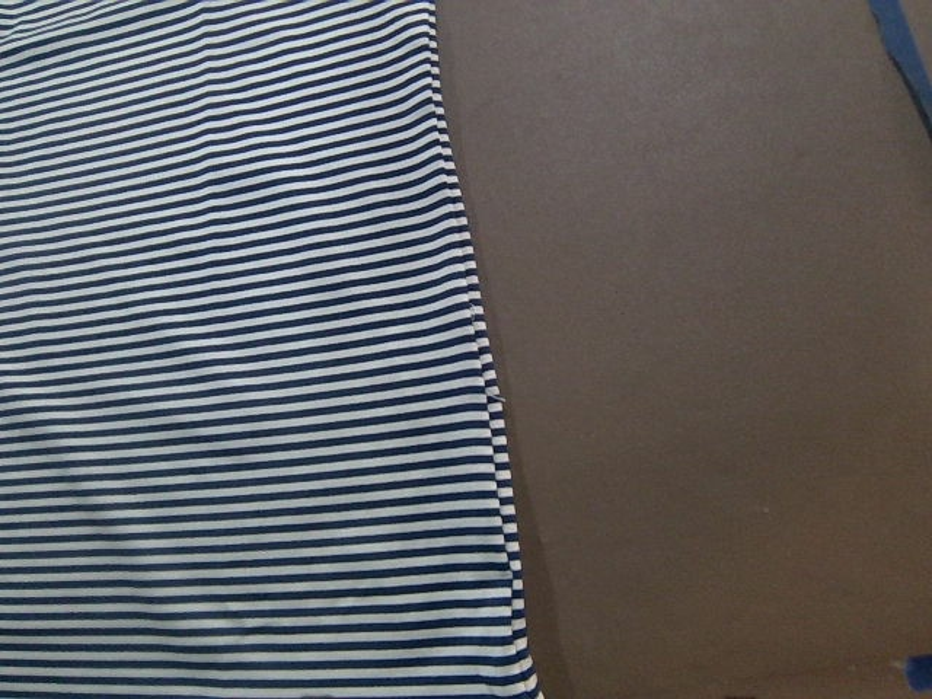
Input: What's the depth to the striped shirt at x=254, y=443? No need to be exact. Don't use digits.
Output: twenty-seven centimetres
